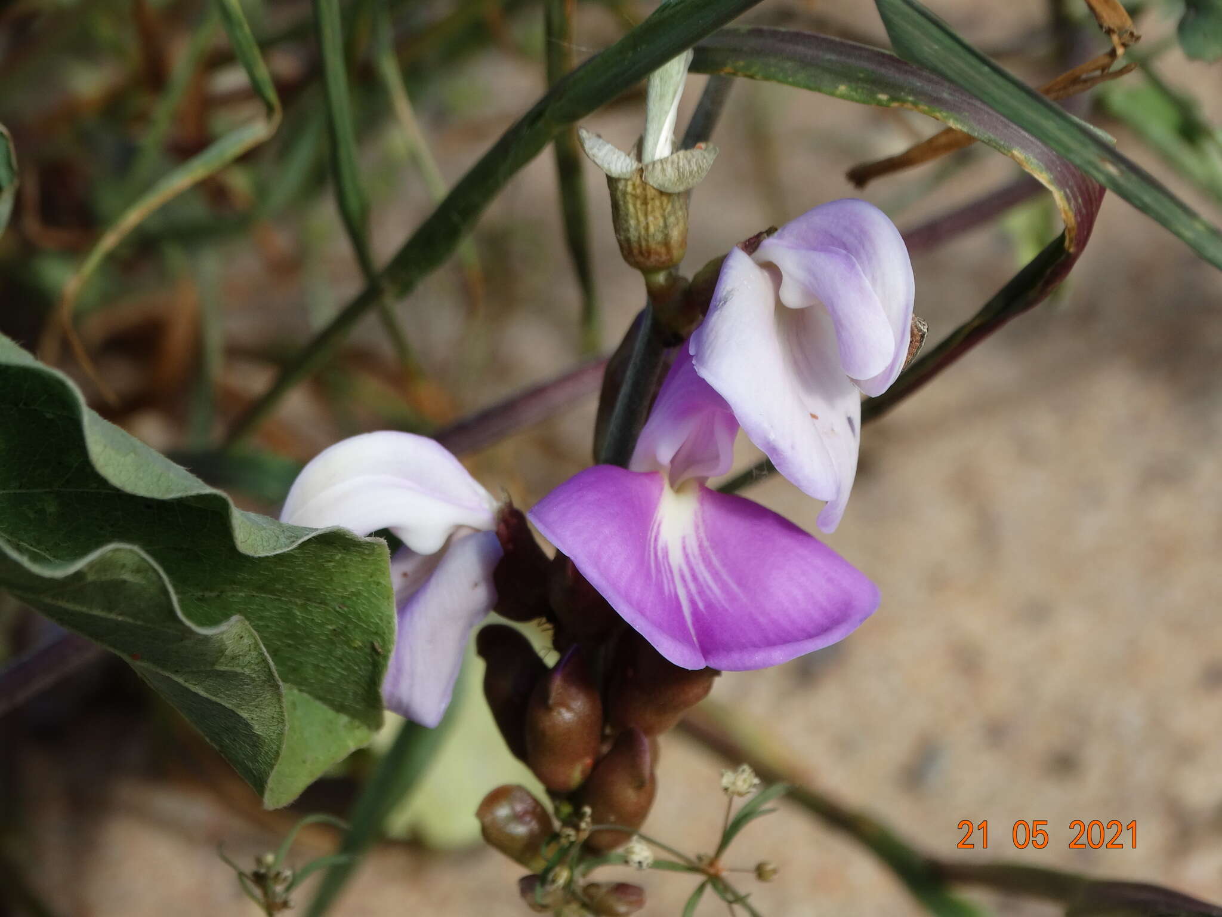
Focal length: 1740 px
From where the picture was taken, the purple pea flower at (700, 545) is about 13.7 cm away.
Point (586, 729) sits 14.3 cm from the camera.
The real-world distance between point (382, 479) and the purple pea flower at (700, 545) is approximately 2.6 cm.
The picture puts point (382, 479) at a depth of 14.1 cm.
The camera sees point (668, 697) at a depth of 14.2 cm.
